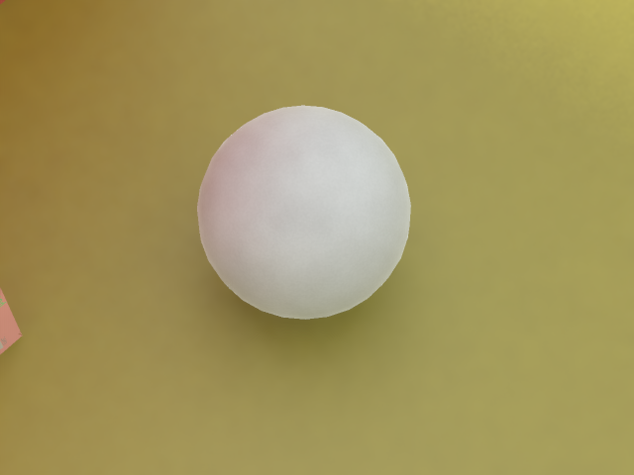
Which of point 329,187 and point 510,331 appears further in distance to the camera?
point 510,331

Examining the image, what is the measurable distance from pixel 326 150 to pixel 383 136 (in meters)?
0.084

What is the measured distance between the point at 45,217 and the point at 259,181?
0.102 m

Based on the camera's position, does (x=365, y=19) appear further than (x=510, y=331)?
Yes

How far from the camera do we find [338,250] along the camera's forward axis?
42.2 cm

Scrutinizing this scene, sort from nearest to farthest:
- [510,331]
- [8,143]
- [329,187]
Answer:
[329,187] → [510,331] → [8,143]

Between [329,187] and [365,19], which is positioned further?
[365,19]

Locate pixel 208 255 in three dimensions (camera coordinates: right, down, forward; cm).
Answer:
(-3.4, 0.6, 44.4)

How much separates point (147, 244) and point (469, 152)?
118 mm

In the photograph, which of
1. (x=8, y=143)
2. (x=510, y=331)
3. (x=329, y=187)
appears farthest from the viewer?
(x=8, y=143)

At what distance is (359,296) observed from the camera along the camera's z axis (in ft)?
1.441

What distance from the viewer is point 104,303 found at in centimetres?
47.4

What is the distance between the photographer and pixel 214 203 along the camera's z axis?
43.1cm

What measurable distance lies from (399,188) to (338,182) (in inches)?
1.00

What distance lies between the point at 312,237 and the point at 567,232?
112mm

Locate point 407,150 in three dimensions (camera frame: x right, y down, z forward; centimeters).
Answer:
(3.2, -3.1, 50.2)

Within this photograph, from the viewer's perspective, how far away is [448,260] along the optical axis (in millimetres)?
482

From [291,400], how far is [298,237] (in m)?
0.067

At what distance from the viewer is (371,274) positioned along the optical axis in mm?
433

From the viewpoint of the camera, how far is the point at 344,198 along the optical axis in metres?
0.420

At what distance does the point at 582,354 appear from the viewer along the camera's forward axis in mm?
467

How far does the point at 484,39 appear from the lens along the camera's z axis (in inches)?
20.63

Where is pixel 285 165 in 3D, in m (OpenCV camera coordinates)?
(-0.009, -0.021, 0.421)
